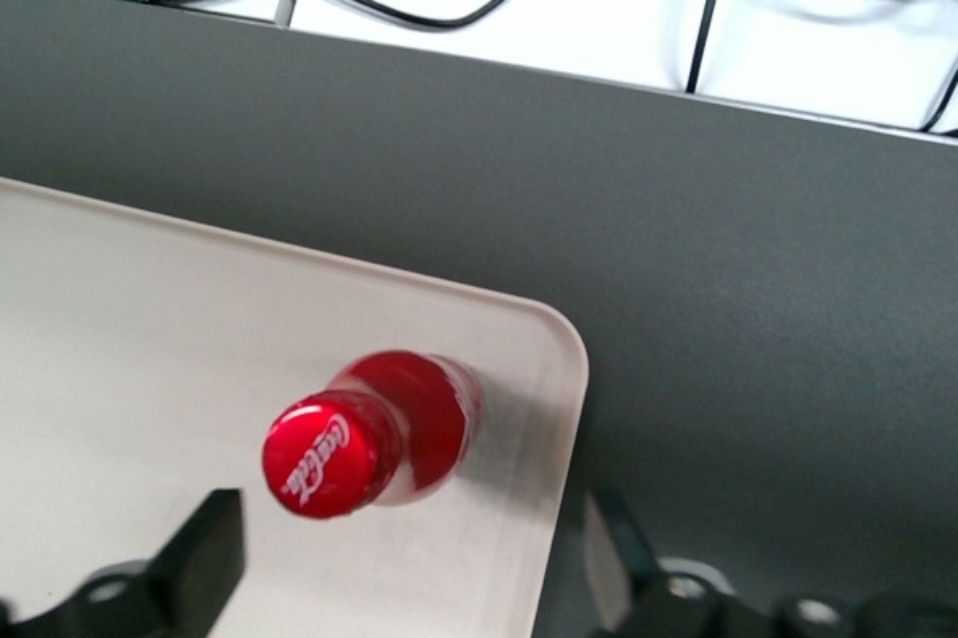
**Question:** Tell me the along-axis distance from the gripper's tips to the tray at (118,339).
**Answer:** Approx. 0.185 m.

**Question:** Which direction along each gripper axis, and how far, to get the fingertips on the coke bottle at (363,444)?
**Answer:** 0.009 m to the left, 0.021 m up and 0.013 m back.

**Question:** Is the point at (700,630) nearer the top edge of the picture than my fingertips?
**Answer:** No.

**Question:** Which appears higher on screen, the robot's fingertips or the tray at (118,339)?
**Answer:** The tray at (118,339).

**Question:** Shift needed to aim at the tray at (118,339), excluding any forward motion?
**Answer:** 0.171 m to the left and 0.003 m up.

